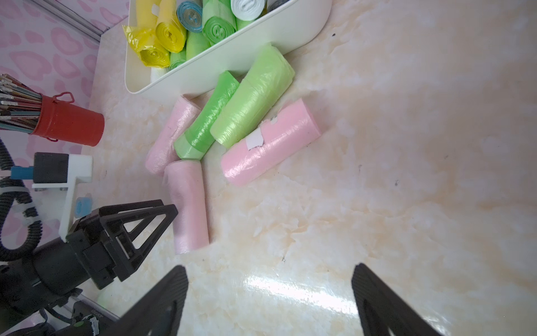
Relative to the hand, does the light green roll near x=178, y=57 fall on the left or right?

left

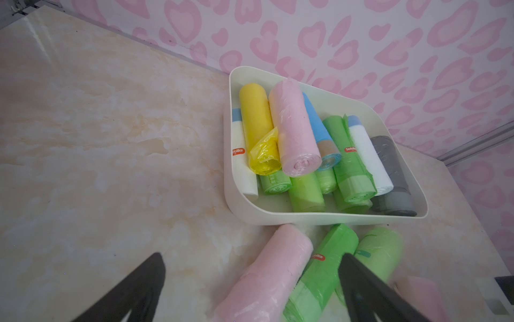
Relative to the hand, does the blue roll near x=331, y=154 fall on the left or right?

right

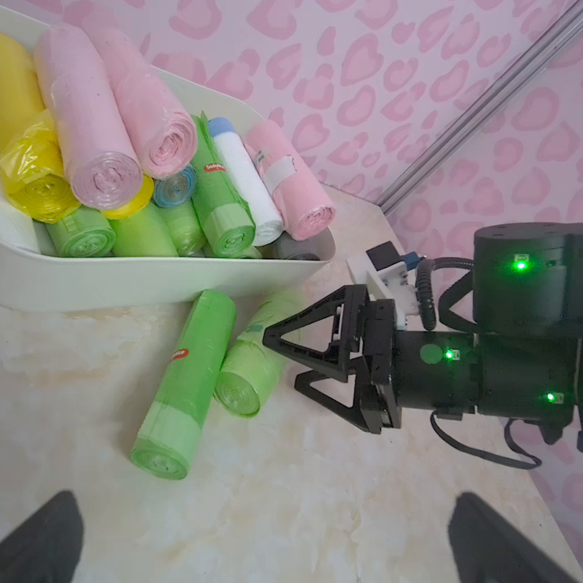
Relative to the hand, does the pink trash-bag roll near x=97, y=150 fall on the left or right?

left

